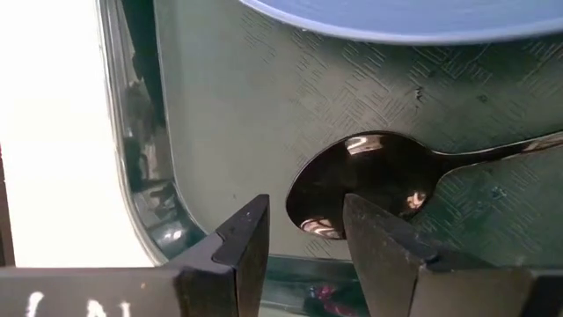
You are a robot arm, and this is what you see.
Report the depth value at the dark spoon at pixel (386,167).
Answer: Somewhere near 4.5 inches.
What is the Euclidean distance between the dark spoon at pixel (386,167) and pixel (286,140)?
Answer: Approximately 2.0 inches.
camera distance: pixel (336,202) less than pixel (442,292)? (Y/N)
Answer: N
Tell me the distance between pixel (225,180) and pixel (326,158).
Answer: Around 2.5 inches.
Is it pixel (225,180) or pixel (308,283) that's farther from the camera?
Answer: Pixel (225,180) is further.
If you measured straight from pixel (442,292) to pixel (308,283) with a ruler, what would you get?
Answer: Somewhere around 3.7 inches.
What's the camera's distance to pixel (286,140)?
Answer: It's about 5.6 inches away.
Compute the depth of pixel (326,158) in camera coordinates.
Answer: Its depth is about 4.9 inches.
